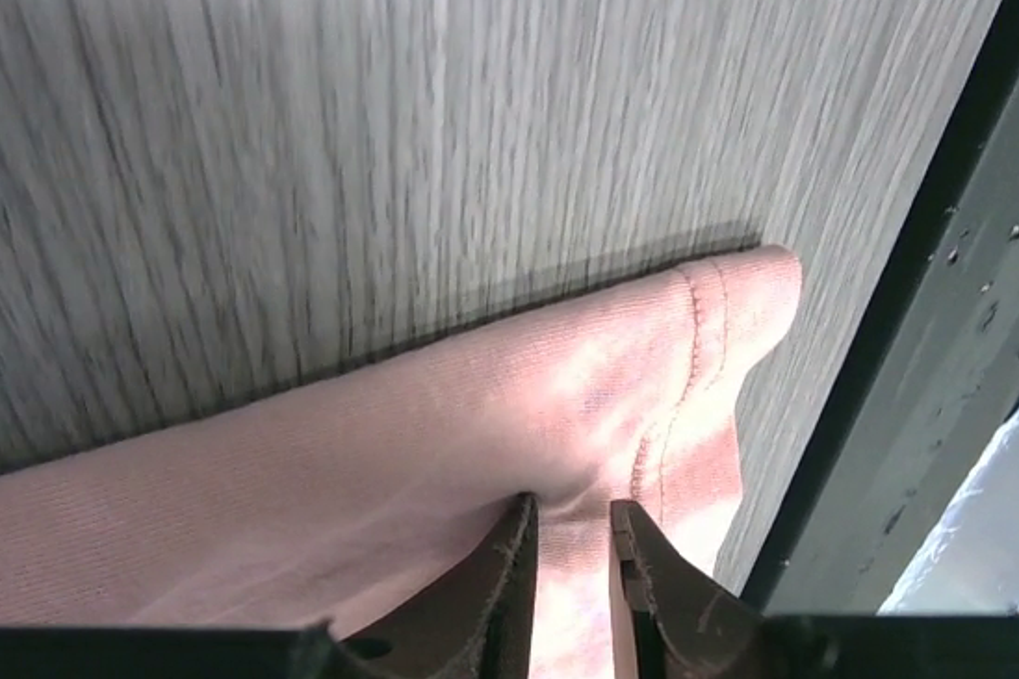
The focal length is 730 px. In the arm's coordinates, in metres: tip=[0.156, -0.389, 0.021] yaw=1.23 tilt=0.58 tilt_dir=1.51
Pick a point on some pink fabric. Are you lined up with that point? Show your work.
Pink fabric: pixel (312, 503)
Going straight down, the gripper lands at: (573, 505)
Gap right in the picture: about -0.047 m
Gap up in the picture: about 0.031 m
Picture right, in the arm's axes = (cos(yaw), sin(yaw)) = (cos(1.23), sin(1.23)) = (0.334, 0.942)
Picture up, in the arm's axes = (-sin(yaw), cos(yaw)) = (-0.942, 0.334)
Move = gap right * picture right + gap up * picture up = -0.047 * (0.334, 0.942) + 0.031 * (-0.942, 0.334) = (-0.045, -0.034) m
New position = tip + move = (0.156, -0.389) + (-0.045, -0.034) = (0.111, -0.423) m
Distance to move = sqrt((-0.045)^2 + (-0.034)^2) = 0.056 m
Lined up (within 0.02 m)? 0.056 >= 0.02, so no
